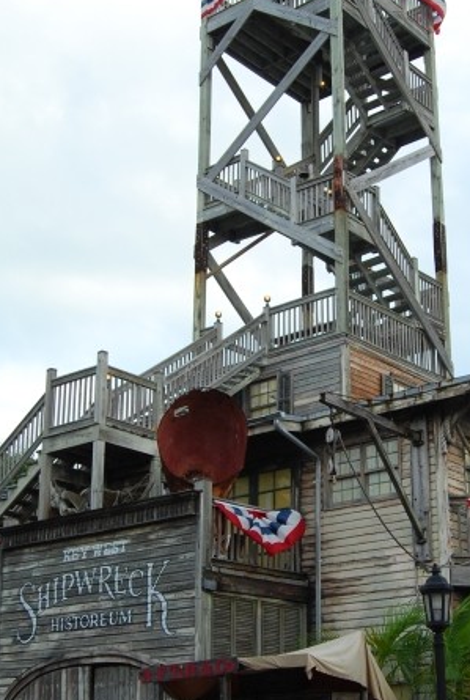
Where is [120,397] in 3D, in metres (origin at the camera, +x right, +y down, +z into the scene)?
(-2.07, 0.86, 21.64)

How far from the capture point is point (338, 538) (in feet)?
67.3

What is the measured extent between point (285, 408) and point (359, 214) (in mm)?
4981

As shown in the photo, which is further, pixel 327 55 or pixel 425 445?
pixel 327 55

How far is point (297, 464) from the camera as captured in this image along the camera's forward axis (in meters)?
21.8

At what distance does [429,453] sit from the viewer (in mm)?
19701

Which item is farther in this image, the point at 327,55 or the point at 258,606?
the point at 327,55

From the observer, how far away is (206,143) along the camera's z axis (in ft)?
93.1

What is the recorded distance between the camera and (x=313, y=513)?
68.9ft

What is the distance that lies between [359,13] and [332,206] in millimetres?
4954

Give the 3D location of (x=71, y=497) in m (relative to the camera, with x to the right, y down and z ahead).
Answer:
(-3.18, 2.88, 23.19)

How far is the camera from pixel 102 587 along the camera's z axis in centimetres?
1985

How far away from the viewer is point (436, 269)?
88.3ft

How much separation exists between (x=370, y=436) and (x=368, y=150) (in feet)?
35.0

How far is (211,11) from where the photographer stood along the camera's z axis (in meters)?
29.3

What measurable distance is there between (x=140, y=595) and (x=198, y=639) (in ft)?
5.11

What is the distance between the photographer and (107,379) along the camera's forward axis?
21.3 meters

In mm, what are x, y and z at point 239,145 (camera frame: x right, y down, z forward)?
(124, -4675, 27533)

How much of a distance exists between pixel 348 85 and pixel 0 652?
1510 centimetres

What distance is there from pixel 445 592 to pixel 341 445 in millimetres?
8046
